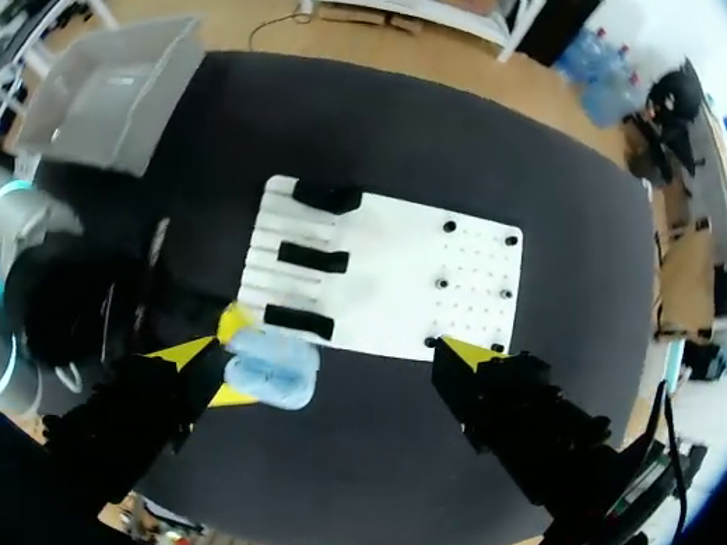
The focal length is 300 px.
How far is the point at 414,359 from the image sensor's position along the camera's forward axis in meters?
0.297

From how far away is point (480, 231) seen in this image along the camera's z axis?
0.308 metres

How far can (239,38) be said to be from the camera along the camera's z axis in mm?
1106

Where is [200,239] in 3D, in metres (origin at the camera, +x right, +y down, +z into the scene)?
(-0.178, -0.033, 0.289)

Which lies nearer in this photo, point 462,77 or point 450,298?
point 450,298

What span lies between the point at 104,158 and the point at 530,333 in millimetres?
634

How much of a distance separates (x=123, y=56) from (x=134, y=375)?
0.567 metres

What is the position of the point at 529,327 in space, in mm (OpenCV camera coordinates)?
(197, 70, 309)

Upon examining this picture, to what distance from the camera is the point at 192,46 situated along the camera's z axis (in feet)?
0.862

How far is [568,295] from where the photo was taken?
12.52 inches

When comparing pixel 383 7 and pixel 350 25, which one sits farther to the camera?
pixel 350 25

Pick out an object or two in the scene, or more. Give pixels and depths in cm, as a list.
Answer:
- case (274, 369): 14.3 cm

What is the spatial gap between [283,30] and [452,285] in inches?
63.31

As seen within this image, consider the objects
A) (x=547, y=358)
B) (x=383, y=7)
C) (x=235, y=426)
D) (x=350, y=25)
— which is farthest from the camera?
(x=350, y=25)

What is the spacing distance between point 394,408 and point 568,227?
314 mm

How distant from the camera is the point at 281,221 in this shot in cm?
29.0

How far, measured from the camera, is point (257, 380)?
144 millimetres

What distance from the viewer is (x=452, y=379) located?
0.097 m
